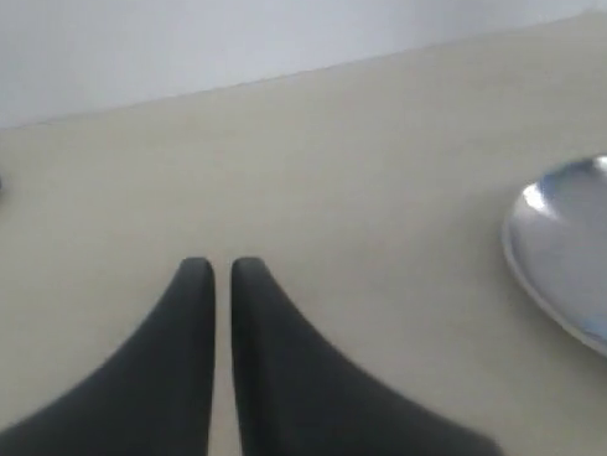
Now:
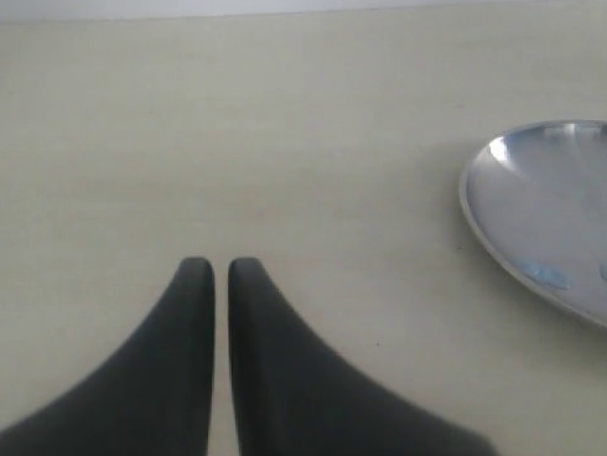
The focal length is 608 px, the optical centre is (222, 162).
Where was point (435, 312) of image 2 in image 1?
[498, 388]
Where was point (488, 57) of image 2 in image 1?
[508, 93]
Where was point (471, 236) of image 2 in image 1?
[523, 294]
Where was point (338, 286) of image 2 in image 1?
[391, 369]
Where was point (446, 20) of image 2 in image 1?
[458, 60]
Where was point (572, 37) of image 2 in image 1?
[592, 60]
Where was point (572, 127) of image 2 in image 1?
out of view
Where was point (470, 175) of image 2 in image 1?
[512, 225]
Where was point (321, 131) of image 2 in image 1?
[348, 197]
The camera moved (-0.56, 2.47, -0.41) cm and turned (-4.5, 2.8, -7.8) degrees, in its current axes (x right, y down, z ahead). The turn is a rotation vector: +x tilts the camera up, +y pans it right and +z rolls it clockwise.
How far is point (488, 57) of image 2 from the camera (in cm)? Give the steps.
Match in image 1: (508, 93)
Lens distortion: small
Corrected for the turn = (508, 93) rotated by (4.5, -2.8, 7.8) degrees = (485, 83)
Disparity in y = 83 − 57 = 26 px
Pixels from centre = 83 − 162 = -79 px
Depth = (focal length × move down − pixels from centre × move ahead) ÷ disparity = (608 × 2.47 − (-79) × (-0.41)) ÷ 26 = (1501.76 − 32.39) ÷ 26 = 1469.37 ÷ 26 = 56.5 cm
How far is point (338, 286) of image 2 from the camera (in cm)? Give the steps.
Match in image 1: (391, 369)
Lens distortion: small
Corrected for the turn = (391, 369) rotated by (4.5, -2.8, 7.8) degrees = (331, 333)
Disparity in y = 333 − 286 = 47 px
Pixels from centre = 333 − 162 = 171 px
Depth = (focal length × move down − pixels from centre × move ahead) ÷ disparity = (608 × 2.47 − 171 × (-0.41)) ÷ 47 = (1501.76 − (-70.11)) ÷ 47 = 1571.87 ÷ 47 = 33.4 cm
